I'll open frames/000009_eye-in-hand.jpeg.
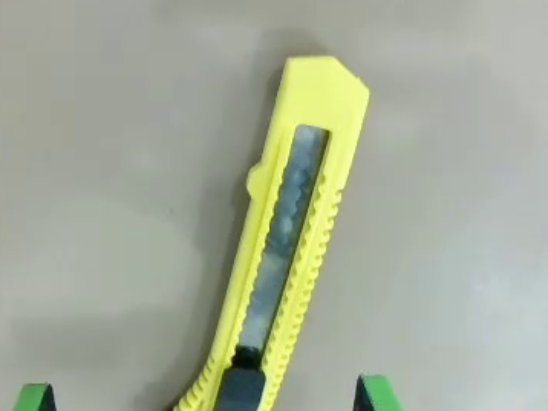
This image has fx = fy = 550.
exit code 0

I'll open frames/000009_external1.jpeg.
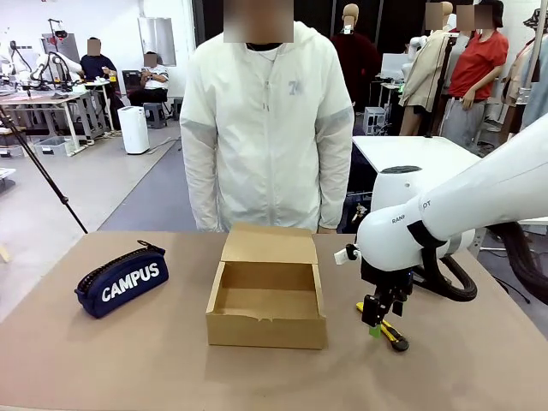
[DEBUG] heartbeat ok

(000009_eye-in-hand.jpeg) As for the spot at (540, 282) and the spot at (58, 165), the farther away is the spot at (540, 282).
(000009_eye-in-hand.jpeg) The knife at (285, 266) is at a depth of 15.8 centimetres.
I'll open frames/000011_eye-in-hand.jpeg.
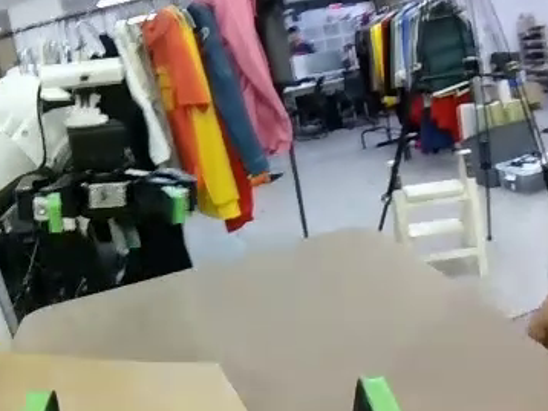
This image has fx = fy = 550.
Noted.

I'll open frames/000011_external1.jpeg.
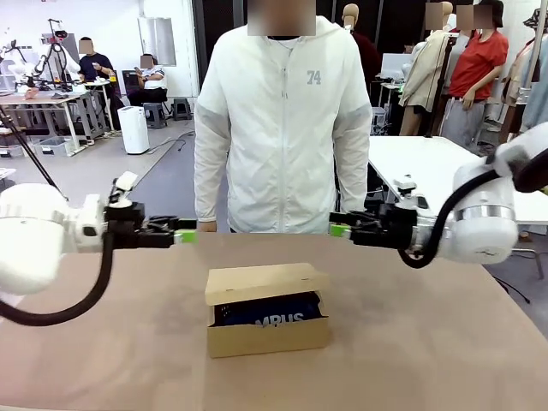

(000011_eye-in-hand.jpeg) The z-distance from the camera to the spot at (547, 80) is 536.2 centimetres.
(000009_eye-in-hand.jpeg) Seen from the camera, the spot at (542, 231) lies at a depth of 17.0 centimetres.
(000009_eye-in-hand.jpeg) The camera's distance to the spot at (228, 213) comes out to 15.4 centimetres.
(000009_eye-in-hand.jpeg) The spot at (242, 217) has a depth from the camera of 15.5 centimetres.
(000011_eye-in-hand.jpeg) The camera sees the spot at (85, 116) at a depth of 50.6 centimetres.
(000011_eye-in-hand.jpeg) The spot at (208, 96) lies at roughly 176.6 centimetres from the camera.
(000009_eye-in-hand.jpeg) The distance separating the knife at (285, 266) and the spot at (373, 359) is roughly 5.3 centimetres.
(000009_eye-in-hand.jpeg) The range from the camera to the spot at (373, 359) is 18.2 centimetres.
